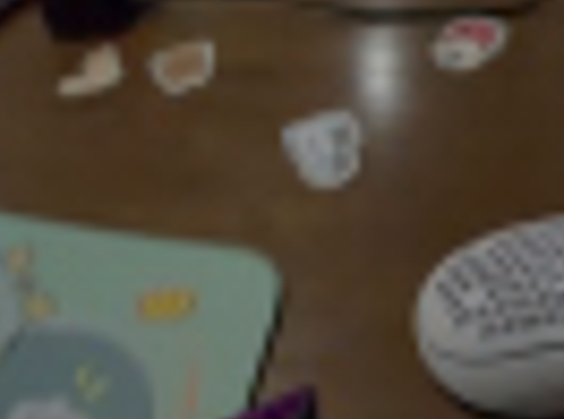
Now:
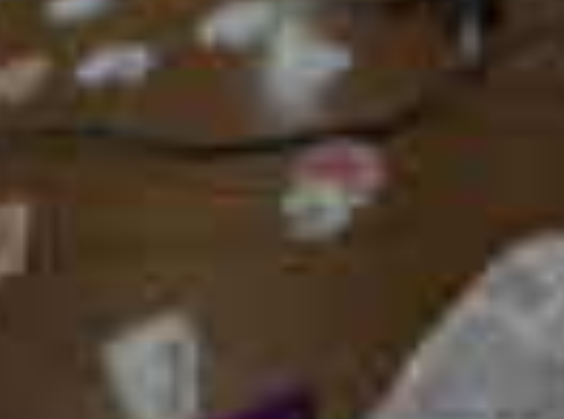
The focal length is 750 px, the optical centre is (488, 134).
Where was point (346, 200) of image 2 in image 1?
[481, 50]
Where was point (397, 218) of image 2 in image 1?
[520, 64]
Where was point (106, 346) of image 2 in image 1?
[285, 127]
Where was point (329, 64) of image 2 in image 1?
out of view
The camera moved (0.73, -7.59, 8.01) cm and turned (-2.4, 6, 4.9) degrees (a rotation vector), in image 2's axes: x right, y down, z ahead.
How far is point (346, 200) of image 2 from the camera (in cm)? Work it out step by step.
Same point in image 1: (481, 50)
Lens distortion: small
With the camera's turn undone = (481, 50) rotated by (2.4, -6, -4.9) degrees = (393, 22)
Disparity in y = 22 − 200 = -178 px
Pixels from centre = 22 − 134 = -112 px
Depth = (focal length × move down − pixels from centre × move ahead) ÷ disparity = (750 × (-7.59) − (-112) × 8.01) ÷ (-178) = (-5692.5 − (-897.12)) ÷ (-178) = -4795.38 ÷ (-178) = 26.9 cm
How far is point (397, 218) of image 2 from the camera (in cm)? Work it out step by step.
Same point in image 1: (520, 64)
Lens distortion: small
With the camera's turn undone = (520, 64) rotated by (2.4, -6, -4.9) degrees = (434, 33)
Disparity in y = 33 − 218 = -185 px
Pixels from centre = 33 − 134 = -101 px
Depth = (focal length × move down − pixels from centre × move ahead) ÷ disparity = (750 × (-7.59) − (-101) × 8.01) ÷ (-185) = (-5692.5 − (-809.01)) ÷ (-185) = -4883.49 ÷ (-185) = 26.4 cm
